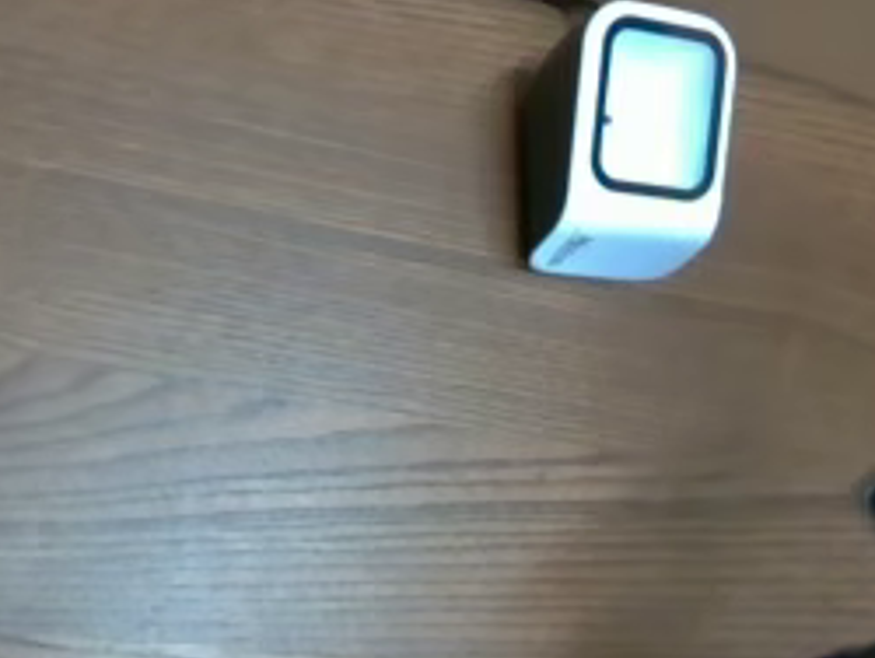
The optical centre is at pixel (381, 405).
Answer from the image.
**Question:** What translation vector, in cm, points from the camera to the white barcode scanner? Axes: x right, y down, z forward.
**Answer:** 12.1, -14.6, 55.4

